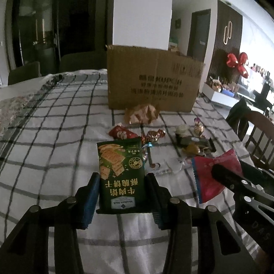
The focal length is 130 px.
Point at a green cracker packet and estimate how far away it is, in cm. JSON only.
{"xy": [120, 174], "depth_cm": 11.6}
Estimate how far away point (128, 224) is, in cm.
13.5
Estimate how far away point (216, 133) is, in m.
0.26
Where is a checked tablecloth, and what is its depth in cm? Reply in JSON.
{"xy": [39, 147], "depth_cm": 21.7}
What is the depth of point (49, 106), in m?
0.33
